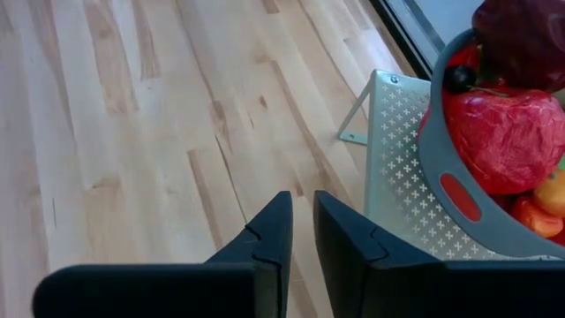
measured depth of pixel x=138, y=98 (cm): 40.9
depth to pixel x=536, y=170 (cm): 18.2
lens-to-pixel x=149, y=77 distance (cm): 42.4
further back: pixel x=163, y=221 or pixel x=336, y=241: pixel x=163, y=221
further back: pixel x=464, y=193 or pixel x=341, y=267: pixel x=464, y=193
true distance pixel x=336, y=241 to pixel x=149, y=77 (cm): 42.9
